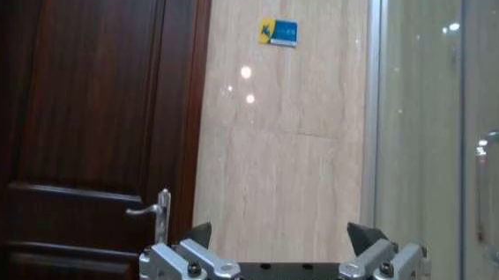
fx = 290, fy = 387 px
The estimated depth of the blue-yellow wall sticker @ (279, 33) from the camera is 90.4 centimeters.
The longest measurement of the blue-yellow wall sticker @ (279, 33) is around 11.9 centimeters.
